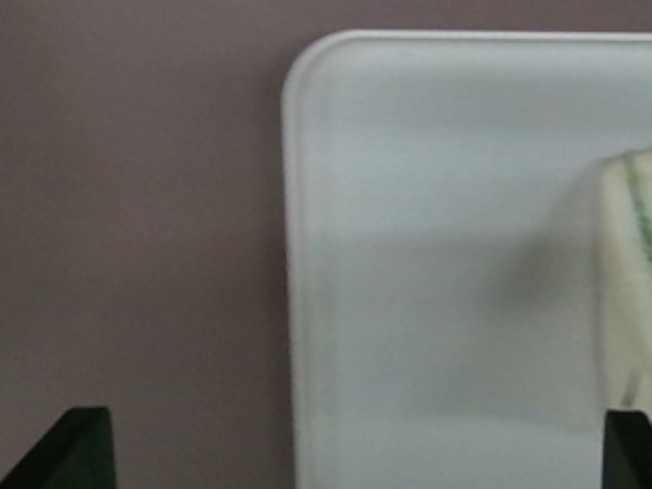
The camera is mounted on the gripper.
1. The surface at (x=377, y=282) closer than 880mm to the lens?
yes
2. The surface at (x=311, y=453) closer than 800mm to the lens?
yes
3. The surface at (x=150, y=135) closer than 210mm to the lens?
no
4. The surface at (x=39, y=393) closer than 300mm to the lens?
no
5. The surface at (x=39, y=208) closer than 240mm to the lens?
no
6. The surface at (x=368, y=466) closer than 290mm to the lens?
no
